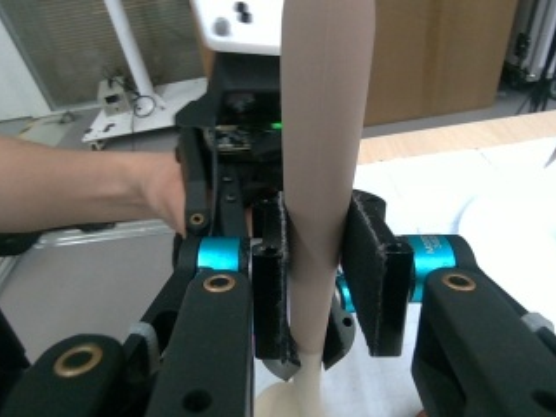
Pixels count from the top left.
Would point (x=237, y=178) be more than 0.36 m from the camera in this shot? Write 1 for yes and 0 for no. 0
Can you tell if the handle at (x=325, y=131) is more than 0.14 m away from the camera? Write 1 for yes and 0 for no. 0
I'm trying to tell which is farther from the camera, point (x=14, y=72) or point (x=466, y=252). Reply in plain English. It's point (x=14, y=72).
